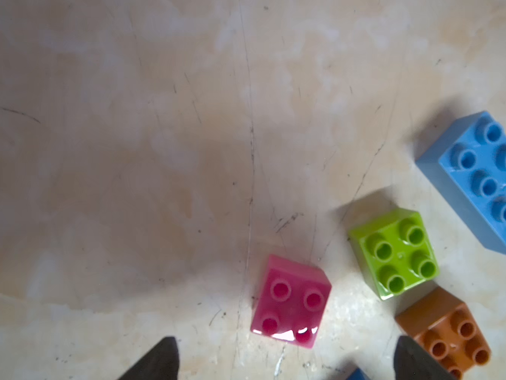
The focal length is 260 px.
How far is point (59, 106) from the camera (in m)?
0.121
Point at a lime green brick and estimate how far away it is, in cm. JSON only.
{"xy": [390, 242], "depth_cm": 12.0}
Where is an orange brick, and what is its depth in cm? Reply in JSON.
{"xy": [438, 321], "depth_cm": 12.6}
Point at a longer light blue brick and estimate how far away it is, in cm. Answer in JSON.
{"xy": [478, 171], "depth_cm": 12.0}
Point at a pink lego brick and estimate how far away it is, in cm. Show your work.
Position in the image: (297, 286)
Endpoints: (261, 293), (323, 311)
Size in the image = √((323 − 261)² + (311 − 293)²) = 65 px
True size ≈ 2.9 cm
Distance = focal length × true size ÷ size in the image = 260 × 2.9 ÷ 65 = 11.6 cm
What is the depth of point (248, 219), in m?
0.133
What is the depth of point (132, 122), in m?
0.124
